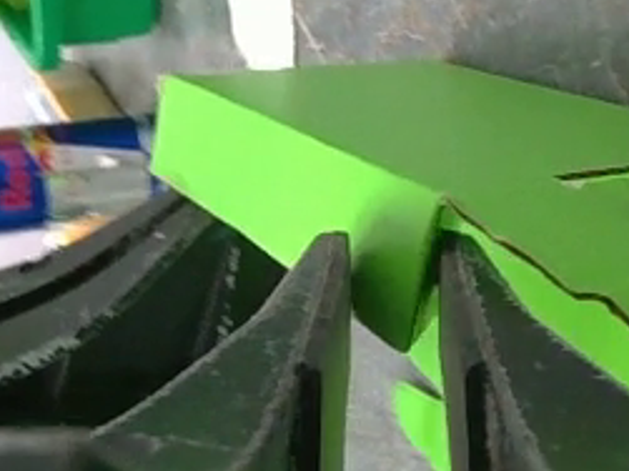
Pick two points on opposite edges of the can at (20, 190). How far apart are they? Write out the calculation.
Actual size ≈ 4.7 cm
Opposite edges: (13, 129), (25, 229)
Apparent size = √((25 − 13)² + (229 − 129)²) = 101 px
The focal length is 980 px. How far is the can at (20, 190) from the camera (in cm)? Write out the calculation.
Depth = focal length × actual size ÷ apparent size = 980 × 4.7 ÷ 101 = 45.6 cm
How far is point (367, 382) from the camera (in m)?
0.34
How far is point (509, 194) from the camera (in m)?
0.15
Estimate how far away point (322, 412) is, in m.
0.09
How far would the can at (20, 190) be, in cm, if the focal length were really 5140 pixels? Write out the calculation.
Depth = focal length × actual size ÷ apparent size = 5140 × 4.7 ÷ 101 = 239.2 cm
